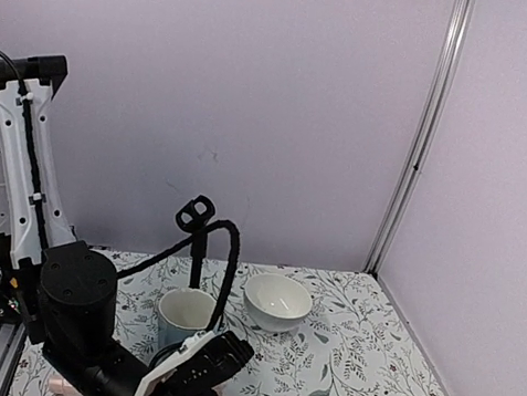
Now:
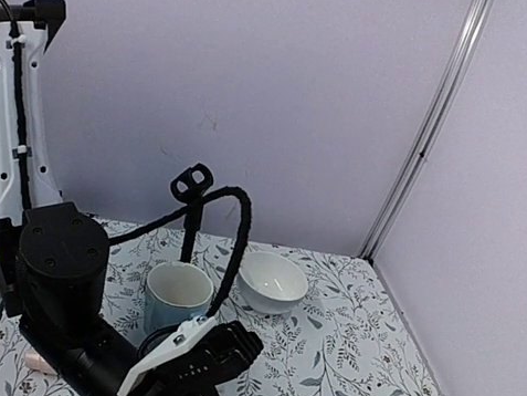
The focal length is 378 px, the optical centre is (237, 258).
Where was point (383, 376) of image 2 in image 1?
[390, 384]
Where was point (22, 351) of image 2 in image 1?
[45, 377]
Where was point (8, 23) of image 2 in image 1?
[16, 82]
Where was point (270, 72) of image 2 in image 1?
[263, 101]
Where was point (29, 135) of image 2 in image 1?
[42, 183]
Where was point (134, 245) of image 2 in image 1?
[145, 274]
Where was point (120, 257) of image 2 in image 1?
[133, 286]
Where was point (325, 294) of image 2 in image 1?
[330, 310]
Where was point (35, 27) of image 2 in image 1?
[41, 83]
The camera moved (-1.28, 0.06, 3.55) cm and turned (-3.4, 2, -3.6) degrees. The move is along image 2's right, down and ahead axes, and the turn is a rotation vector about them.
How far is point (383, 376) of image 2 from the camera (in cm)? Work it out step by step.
In image 1: (390, 384)
Lens distortion: too large to triangulate
Depth ≈ 56.8 cm
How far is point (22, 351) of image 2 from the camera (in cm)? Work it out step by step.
In image 1: (45, 377)
Lens distortion: too large to triangulate
Depth ≈ 42.8 cm
